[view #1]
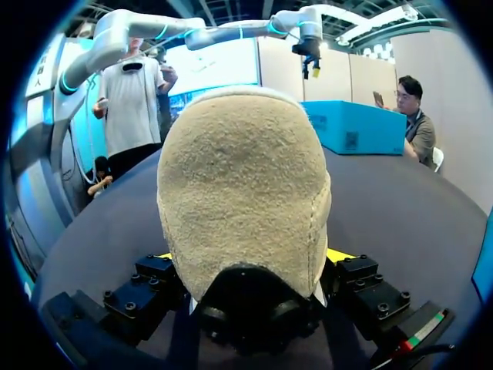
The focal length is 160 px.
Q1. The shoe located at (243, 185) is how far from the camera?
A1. ~0.053 m

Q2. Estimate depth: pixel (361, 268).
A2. ~0.061 m

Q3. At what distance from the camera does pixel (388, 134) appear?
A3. ~0.352 m

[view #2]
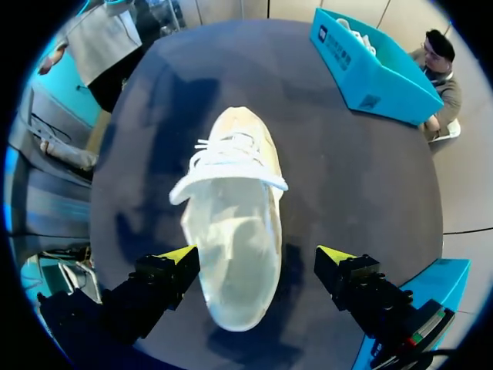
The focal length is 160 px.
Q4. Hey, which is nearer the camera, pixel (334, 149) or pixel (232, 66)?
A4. Pixel (334, 149)

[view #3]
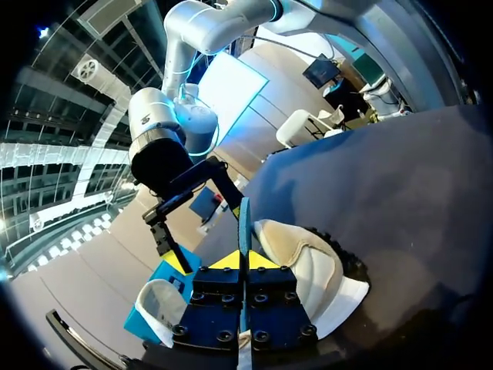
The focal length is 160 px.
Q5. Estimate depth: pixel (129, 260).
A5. ~1.751 m

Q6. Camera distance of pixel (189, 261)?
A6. ~0.595 m

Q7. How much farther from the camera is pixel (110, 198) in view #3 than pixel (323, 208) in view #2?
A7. 5.042 m

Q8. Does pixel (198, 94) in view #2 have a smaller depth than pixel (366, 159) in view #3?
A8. No

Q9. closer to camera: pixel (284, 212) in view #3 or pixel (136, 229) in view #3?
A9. Pixel (284, 212) in view #3

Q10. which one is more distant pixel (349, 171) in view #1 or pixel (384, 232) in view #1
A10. Pixel (349, 171) in view #1

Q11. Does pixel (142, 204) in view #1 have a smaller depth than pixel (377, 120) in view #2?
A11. Yes

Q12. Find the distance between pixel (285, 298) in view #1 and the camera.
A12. ~0.048 m

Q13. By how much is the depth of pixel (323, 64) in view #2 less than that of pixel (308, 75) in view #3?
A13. 1.530 m

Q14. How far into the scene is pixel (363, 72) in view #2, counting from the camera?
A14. ~0.199 m

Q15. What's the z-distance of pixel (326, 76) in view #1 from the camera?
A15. ~1.756 m

